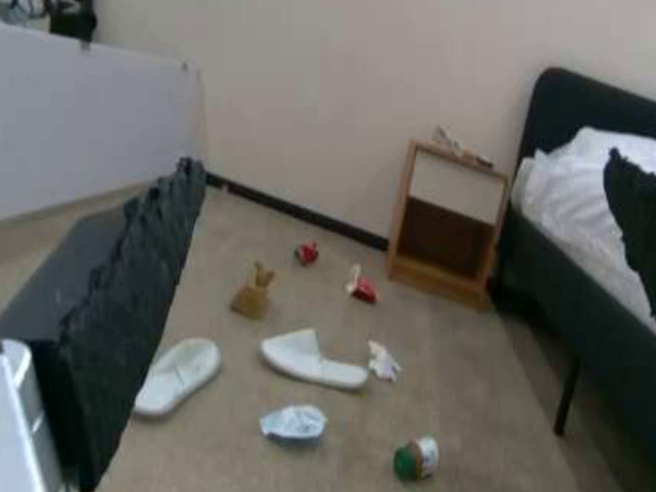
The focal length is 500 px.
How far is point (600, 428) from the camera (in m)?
1.436
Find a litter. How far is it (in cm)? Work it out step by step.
Position in the image: (291, 424)
Edge pixels: (260, 423), (324, 423)
Size in the image = 324 - 260 = 64 px
Real size ≈ 12.9 cm
Depth = focal length × real size / size in the image = 500 × 12.9 / 64 = 100.8 cm
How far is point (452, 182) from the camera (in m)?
2.014
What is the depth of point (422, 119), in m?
2.340
